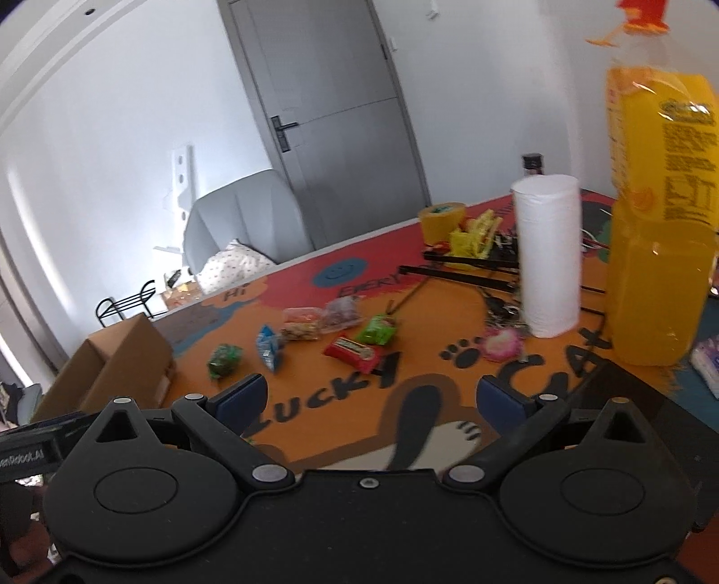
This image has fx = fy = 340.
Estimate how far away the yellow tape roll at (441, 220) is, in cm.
54.9
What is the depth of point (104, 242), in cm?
187.5
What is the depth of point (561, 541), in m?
0.034
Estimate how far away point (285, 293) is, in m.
0.557
